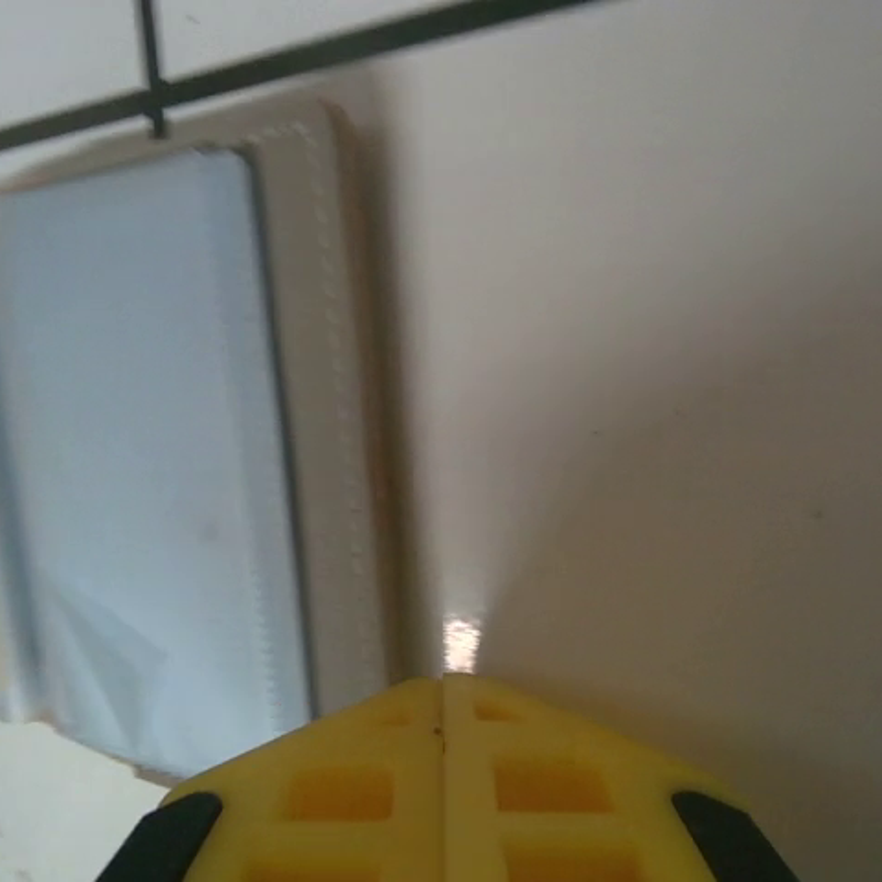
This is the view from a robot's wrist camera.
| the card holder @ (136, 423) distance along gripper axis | 3.2 centimetres |
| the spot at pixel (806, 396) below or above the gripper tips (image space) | above |
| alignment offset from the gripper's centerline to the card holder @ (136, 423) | left by 4.6 centimetres, then up by 2.7 centimetres |
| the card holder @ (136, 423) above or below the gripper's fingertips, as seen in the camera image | above |
